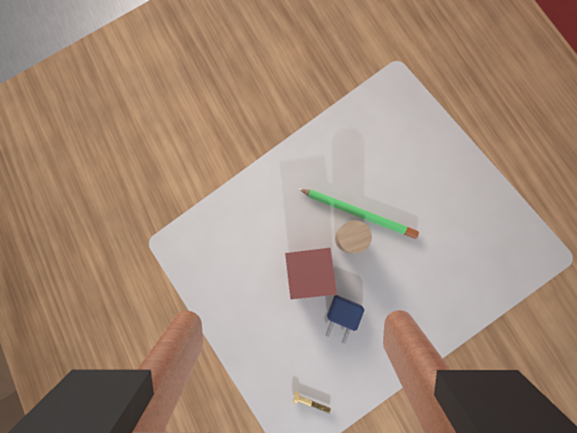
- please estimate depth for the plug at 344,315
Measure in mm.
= 310
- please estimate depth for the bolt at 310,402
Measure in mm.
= 311
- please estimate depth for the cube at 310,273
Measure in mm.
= 289
